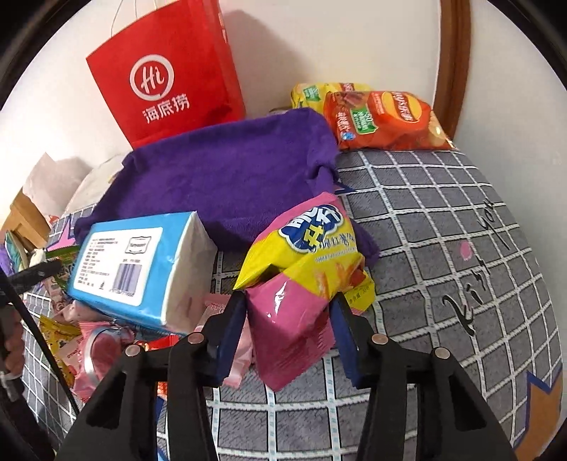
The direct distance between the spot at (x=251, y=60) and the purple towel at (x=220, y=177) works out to 27.7cm.
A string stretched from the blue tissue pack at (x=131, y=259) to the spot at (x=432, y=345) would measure 24.0cm.
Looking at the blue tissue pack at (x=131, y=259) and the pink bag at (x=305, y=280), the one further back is the blue tissue pack.
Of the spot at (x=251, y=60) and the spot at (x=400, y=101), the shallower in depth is the spot at (x=400, y=101).
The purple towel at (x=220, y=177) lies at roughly 26.6cm from the camera.
